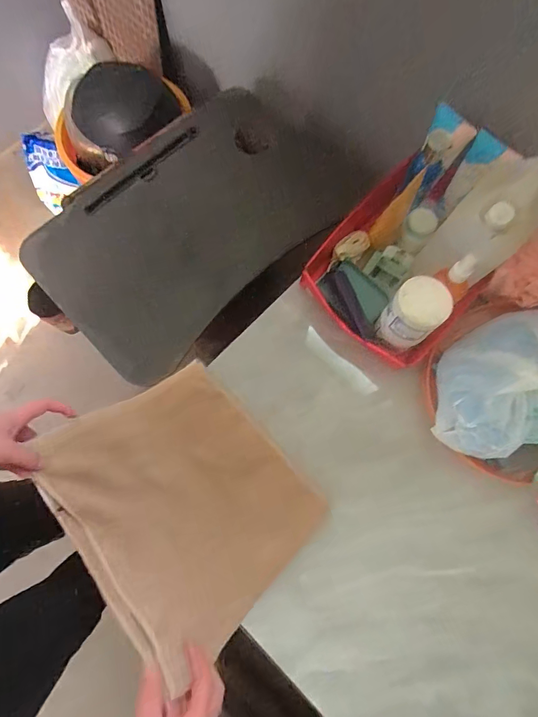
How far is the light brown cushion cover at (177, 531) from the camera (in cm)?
56.1
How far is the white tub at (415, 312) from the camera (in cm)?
59.5
